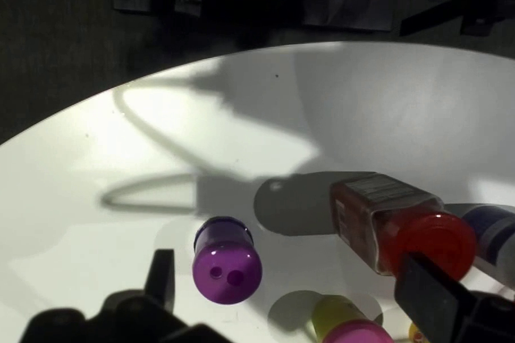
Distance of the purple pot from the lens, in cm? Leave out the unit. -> 25.0
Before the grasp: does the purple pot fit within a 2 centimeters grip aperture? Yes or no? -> no
